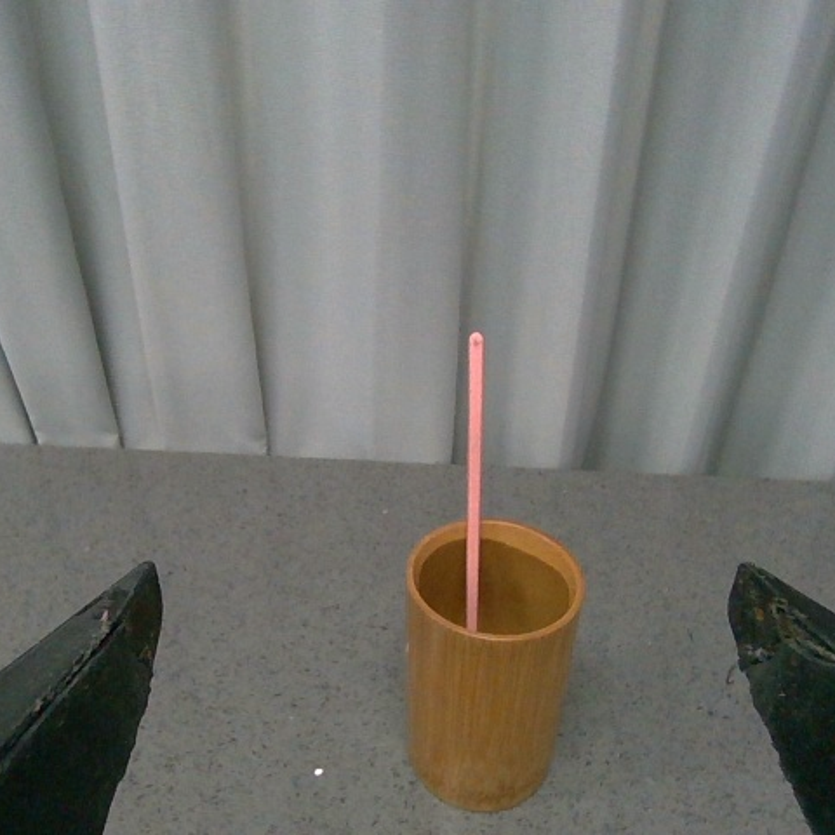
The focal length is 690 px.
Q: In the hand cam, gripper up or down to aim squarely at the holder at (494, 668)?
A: down
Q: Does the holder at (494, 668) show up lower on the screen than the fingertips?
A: yes
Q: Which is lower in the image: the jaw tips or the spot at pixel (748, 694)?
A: the spot at pixel (748, 694)
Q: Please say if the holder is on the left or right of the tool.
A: right
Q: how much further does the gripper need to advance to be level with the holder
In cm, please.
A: approximately 13.3 cm
